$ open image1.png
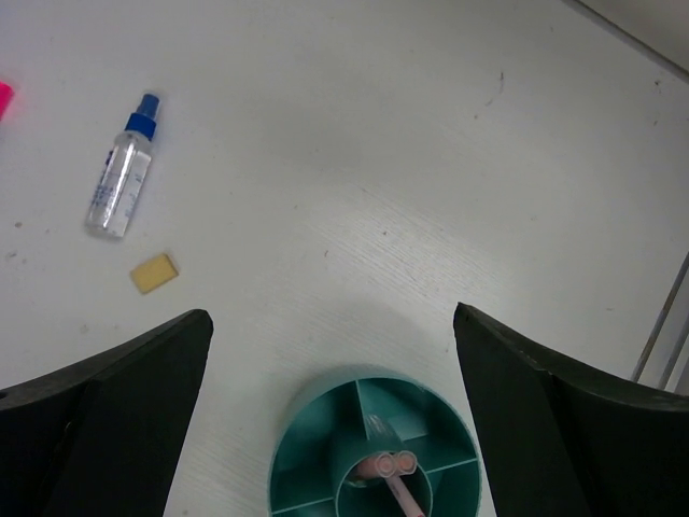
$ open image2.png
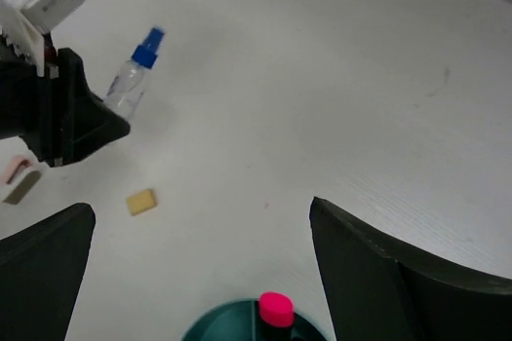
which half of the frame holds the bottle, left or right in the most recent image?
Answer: Left
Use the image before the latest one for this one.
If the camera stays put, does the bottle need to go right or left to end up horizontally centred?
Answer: Right
